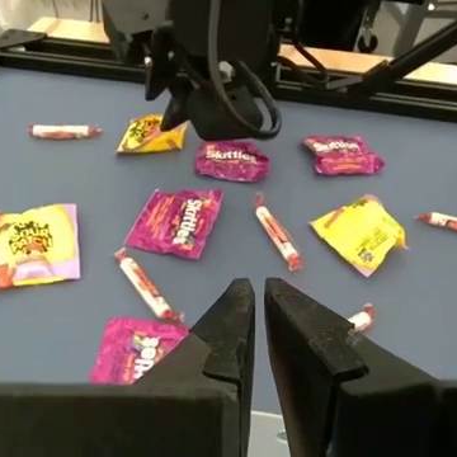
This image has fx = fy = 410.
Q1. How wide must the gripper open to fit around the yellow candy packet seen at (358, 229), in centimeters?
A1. 6 centimeters.

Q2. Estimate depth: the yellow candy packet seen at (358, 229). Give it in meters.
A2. 0.38 meters.

